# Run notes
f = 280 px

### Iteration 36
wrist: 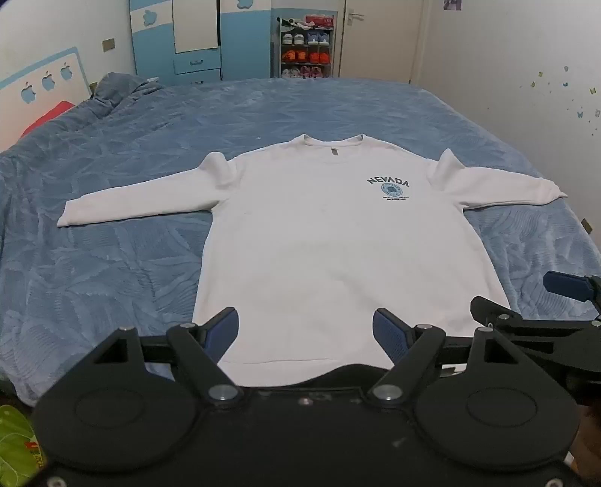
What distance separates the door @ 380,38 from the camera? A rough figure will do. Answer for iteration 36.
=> 207 centimetres
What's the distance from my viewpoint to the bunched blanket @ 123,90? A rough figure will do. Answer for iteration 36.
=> 92 centimetres

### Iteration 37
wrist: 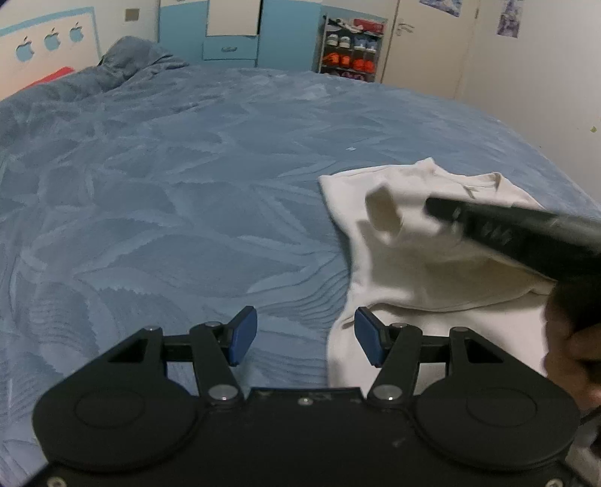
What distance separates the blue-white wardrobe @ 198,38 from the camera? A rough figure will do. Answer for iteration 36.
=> 155 centimetres
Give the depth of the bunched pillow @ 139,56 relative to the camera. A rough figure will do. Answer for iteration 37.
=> 66 centimetres

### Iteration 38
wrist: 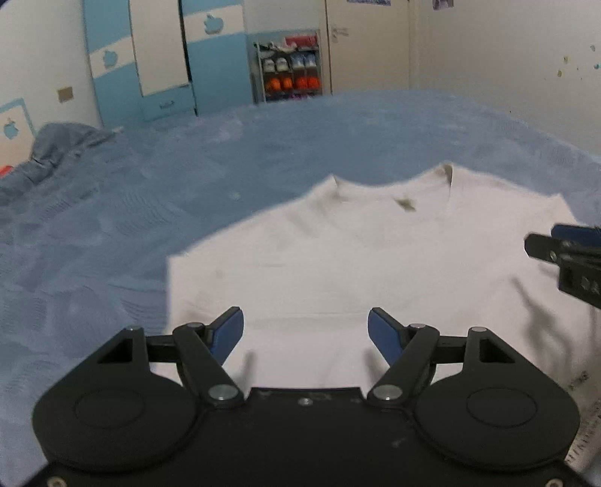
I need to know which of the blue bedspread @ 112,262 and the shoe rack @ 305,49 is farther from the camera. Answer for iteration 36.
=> the shoe rack
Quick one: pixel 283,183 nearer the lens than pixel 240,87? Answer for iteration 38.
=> yes
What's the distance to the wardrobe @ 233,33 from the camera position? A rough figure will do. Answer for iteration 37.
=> 141 centimetres
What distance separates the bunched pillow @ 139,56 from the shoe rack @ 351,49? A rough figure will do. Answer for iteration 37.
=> 172 centimetres
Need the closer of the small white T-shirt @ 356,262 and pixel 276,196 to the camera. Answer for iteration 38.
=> the small white T-shirt @ 356,262
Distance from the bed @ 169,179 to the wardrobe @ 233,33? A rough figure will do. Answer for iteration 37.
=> 174 centimetres
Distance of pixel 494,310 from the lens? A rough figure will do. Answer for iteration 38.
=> 17 centimetres
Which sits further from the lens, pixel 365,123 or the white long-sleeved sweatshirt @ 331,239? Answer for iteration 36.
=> pixel 365,123
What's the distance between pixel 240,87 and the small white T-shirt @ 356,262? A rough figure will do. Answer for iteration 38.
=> 178 centimetres
